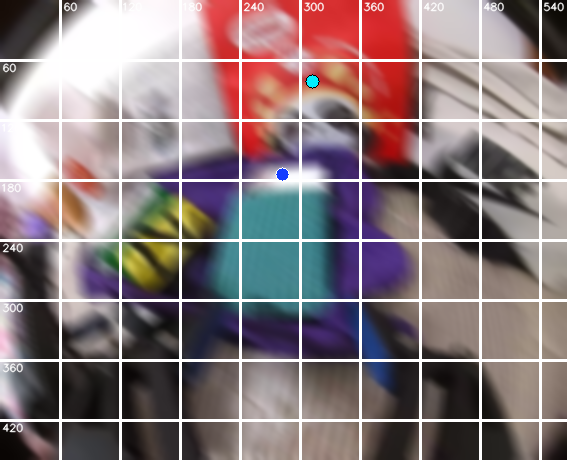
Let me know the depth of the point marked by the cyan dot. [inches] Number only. 7.7
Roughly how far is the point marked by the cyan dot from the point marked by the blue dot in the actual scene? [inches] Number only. 4.5
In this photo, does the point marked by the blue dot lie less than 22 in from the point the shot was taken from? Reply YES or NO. YES
